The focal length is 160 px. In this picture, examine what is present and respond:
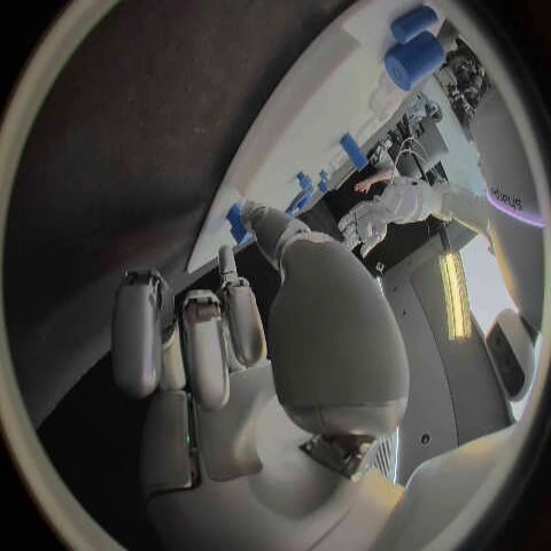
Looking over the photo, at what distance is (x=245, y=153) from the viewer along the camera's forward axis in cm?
9.3
